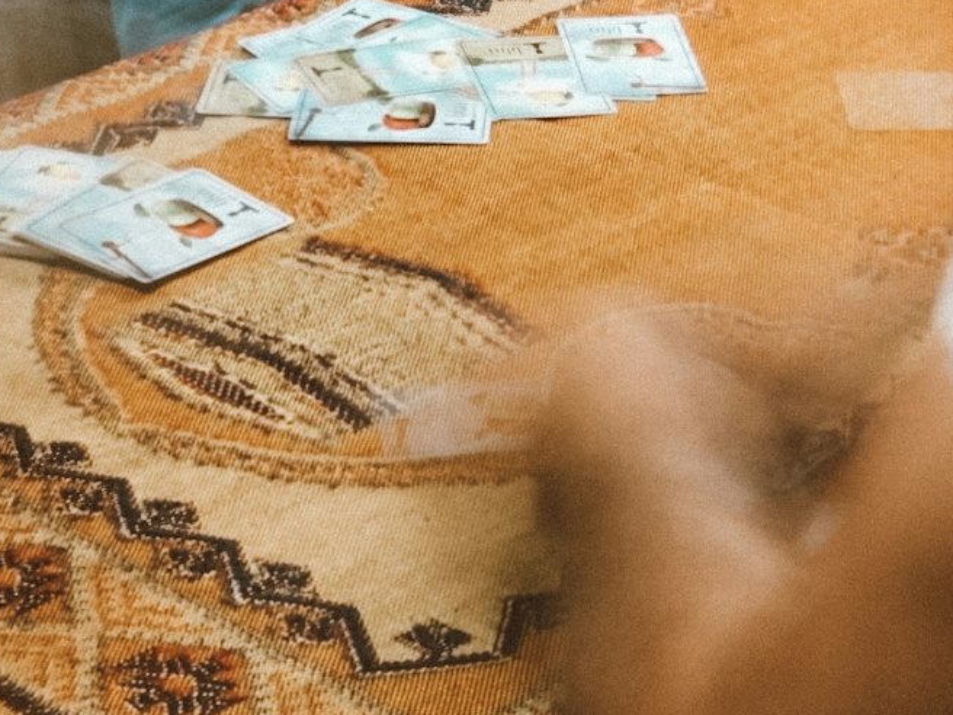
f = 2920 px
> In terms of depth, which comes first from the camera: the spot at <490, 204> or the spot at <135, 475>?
spot at <135, 475>
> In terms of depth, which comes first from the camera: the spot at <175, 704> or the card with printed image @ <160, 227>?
spot at <175, 704>
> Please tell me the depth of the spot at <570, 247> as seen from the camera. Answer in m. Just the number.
1.075
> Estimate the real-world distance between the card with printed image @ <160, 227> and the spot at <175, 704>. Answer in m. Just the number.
0.243
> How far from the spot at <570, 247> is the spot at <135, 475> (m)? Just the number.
0.204
